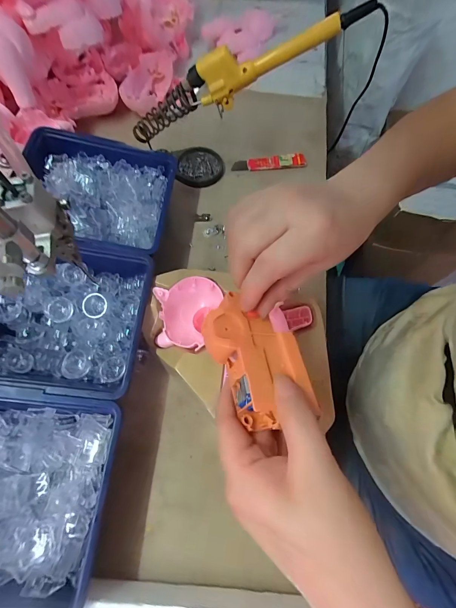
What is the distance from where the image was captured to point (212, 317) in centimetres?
20.1

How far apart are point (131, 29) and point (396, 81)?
20.73 inches

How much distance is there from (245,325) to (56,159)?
0.304m

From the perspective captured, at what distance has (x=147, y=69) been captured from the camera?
45.9cm

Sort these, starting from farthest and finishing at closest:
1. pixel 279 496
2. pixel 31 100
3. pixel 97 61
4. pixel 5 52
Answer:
pixel 97 61, pixel 31 100, pixel 5 52, pixel 279 496

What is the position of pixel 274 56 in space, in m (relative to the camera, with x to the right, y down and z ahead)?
(0.044, -0.234, 0.279)

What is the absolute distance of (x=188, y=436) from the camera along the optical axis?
29.4 centimetres

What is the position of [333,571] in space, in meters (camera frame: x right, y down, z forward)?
(0.048, 0.122, 0.135)

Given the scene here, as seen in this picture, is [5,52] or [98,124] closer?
[5,52]

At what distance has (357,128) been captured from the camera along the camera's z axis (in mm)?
699

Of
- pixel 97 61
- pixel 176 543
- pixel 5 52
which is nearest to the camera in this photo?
pixel 176 543

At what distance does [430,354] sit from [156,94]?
0.501 m

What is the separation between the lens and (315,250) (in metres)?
0.175

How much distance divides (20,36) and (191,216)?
0.850 ft

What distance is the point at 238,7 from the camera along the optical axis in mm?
540

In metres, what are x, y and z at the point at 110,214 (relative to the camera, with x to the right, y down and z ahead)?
(-0.137, -0.105, 0.346)

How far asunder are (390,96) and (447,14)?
13.9 cm

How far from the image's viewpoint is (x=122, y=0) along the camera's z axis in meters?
0.426

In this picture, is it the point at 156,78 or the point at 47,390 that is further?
the point at 156,78

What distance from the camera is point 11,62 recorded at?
0.321 metres

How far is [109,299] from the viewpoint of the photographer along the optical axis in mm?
307

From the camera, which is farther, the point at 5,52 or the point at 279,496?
the point at 5,52

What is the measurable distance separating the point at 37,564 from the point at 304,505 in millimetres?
206
